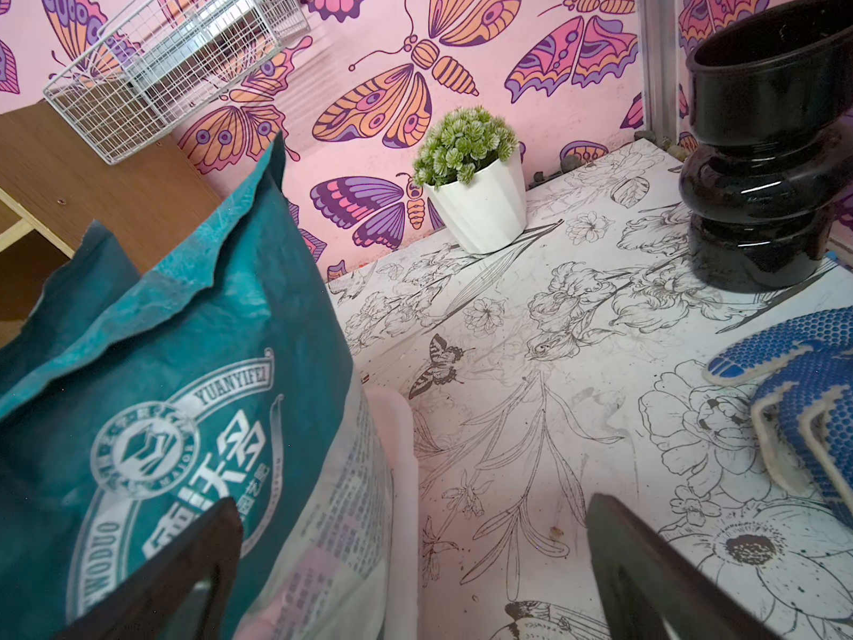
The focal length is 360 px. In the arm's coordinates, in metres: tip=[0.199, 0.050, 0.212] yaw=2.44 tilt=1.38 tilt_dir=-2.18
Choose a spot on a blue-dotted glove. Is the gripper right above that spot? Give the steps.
Blue-dotted glove: pixel (827, 372)
Spot straight below the gripper: below the image
Offset right in the image: about 0.202 m
Offset up in the image: about 0.116 m
Image right, in the arm's axes = (cos(yaw), sin(yaw)) = (cos(2.44), sin(2.44)) = (-0.764, 0.645)
Image up, in the arm's axes = (-sin(yaw), cos(yaw)) = (-0.645, -0.764)
Move = offset right * image right + offset up * image up = 0.202 * (-0.764, 0.645) + 0.116 * (-0.645, -0.764) = (-0.229, 0.042) m
New position = tip + move = (0.199, 0.050) + (-0.229, 0.042) = (-0.030, 0.092) m
Distance to move = sqrt((-0.229)^2 + 0.042^2) = 0.233 m
Lined up (within 0.02 m)? 0.233 >= 0.02, so no
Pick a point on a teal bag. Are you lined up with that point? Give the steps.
Teal bag: pixel (202, 398)
Spot straight below the gripper: below the image
Offset right in the image: about -0.059 m
Offset up in the image: about 0.031 m
Image right, in the arm's axes = (cos(yaw), sin(yaw)) = (cos(2.44), sin(2.44)) = (-0.764, 0.645)
Image up, in the arm's axes = (-sin(yaw), cos(yaw)) = (-0.645, -0.764)
Move = offset right * image right + offset up * image up = -0.059 * (-0.764, 0.645) + 0.031 * (-0.645, -0.764) = (0.025, -0.062) m
New position = tip + move = (0.199, 0.050) + (0.025, -0.062) = (0.224, -0.012) m
Distance to move = sqrt(0.025^2 + (-0.062)^2) = 0.067 m
Lined up (within 0.02 m)? 0.067 >= 0.02, so no
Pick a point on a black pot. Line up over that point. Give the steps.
Black pot: pixel (781, 70)
Spot straight below the gripper: below the image
Offset right in the image: about 0.228 m
Offset up in the image: about 0.212 m
Image right, in the arm's axes = (cos(yaw), sin(yaw)) = (cos(2.44), sin(2.44)) = (-0.764, 0.645)
Image up, in the arm's axes = (-sin(yaw), cos(yaw)) = (-0.645, -0.764)
Move = offset right * image right + offset up * image up = 0.228 * (-0.764, 0.645) + 0.212 * (-0.645, -0.764) = (-0.311, -0.015) m
New position = tip + move = (0.199, 0.050) + (-0.311, -0.015) = (-0.112, 0.035) m
Distance to move = sqrt((-0.311)^2 + (-0.015)^2) = 0.311 m
Lined up before moving (within 0.02 m)? 0.311 >= 0.02, so no
